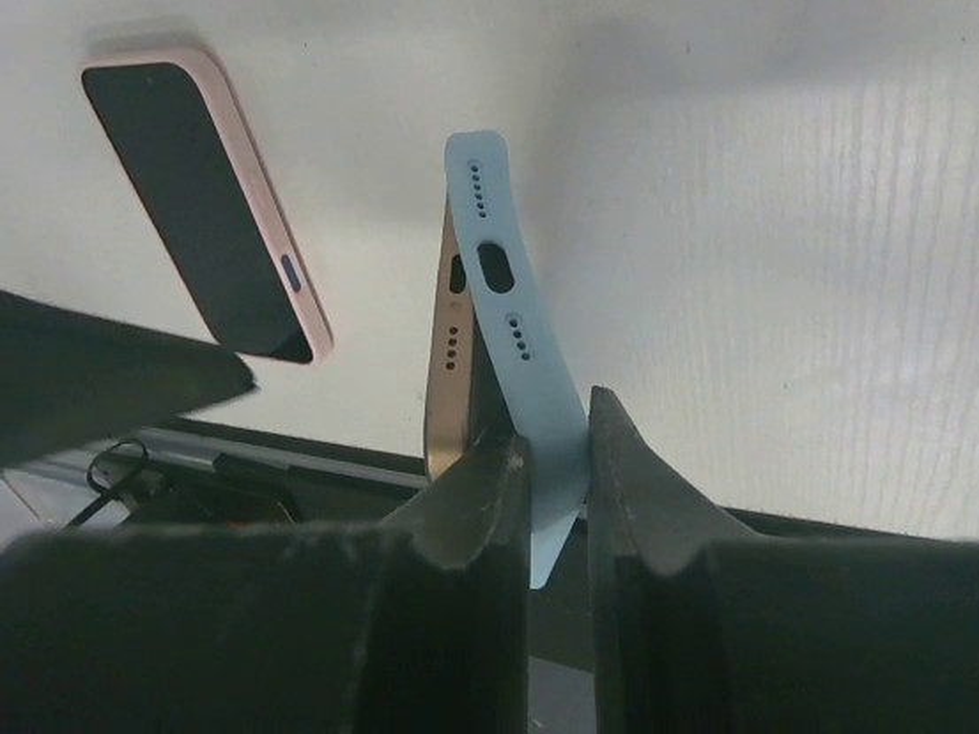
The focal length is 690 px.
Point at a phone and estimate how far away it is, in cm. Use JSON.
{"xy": [163, 105], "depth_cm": 27.1}
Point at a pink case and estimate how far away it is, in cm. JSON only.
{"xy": [190, 61], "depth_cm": 25.7}
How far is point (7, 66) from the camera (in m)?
0.309
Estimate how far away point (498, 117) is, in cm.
23.2
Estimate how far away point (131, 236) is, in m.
0.349
